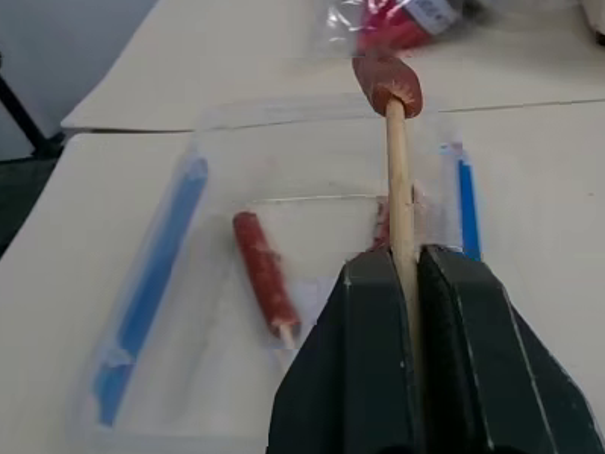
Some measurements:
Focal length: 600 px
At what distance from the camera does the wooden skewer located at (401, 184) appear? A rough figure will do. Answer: 108 mm
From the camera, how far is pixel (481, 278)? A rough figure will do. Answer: 77 mm
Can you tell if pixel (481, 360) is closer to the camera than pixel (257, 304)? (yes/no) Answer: yes
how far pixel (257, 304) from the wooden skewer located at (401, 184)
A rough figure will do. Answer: 188 mm
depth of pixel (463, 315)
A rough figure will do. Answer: 70 mm
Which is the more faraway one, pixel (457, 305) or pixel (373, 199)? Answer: pixel (373, 199)
